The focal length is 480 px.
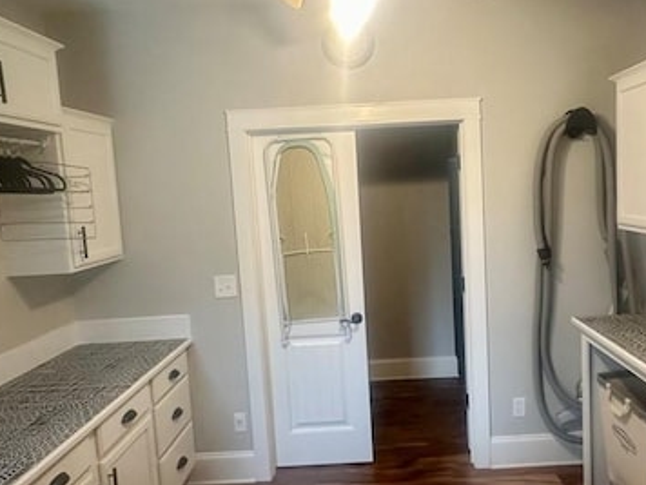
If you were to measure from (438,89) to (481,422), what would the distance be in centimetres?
190

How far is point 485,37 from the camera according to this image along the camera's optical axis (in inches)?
95.3

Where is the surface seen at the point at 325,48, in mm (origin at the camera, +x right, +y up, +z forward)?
(31, 1045, 2529)

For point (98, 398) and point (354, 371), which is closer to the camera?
point (98, 398)

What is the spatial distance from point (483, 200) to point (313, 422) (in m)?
1.69

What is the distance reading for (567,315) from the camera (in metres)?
2.57

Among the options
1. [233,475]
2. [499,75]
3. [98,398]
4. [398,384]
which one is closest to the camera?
[98,398]

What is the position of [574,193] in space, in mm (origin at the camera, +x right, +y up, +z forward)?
(1402, 272, 2471)

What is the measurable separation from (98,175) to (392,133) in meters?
2.14

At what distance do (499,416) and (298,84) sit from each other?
2.20 metres

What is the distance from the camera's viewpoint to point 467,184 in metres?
2.54

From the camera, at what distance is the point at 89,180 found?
8.23ft

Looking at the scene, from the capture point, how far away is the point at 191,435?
2792 mm

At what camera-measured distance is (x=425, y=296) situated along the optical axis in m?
4.20

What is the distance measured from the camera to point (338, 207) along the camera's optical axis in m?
2.80

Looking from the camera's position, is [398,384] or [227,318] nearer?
[227,318]

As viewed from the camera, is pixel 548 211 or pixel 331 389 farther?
pixel 331 389

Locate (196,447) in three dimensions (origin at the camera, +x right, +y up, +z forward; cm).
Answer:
(-70, -118, 290)

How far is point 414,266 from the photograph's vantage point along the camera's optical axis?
13.8 ft

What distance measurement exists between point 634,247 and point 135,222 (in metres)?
2.78

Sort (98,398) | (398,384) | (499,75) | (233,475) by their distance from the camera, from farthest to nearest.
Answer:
(398,384) > (233,475) > (499,75) > (98,398)

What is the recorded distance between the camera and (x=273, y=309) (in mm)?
2918

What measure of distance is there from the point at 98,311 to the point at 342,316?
1.36 metres
